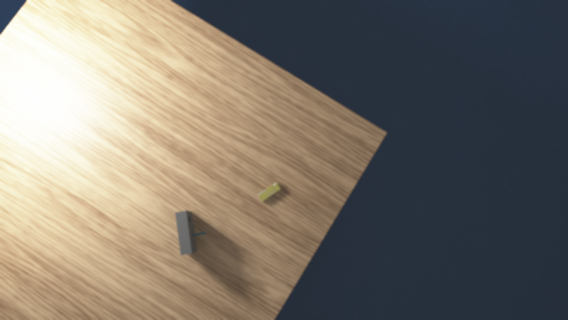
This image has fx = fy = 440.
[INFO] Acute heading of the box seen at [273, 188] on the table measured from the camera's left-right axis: 34 deg
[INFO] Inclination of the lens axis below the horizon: 82 deg
